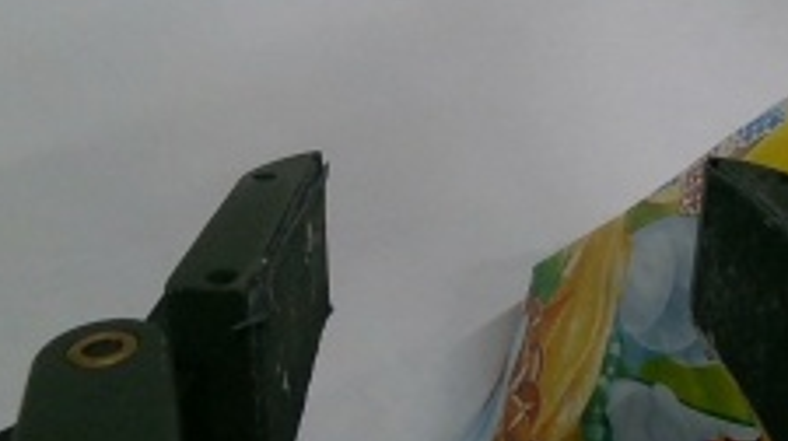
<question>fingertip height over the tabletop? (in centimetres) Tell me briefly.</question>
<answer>The fingertips are 8.2cm off the tabletop.</answer>
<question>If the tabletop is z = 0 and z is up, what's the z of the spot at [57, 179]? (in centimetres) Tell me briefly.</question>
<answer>Relative to the tabletop, the height of the spot at [57, 179] is 0.0cm.</answer>
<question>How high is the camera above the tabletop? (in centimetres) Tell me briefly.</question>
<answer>The camera is 17.1cm above the tabletop.</answer>
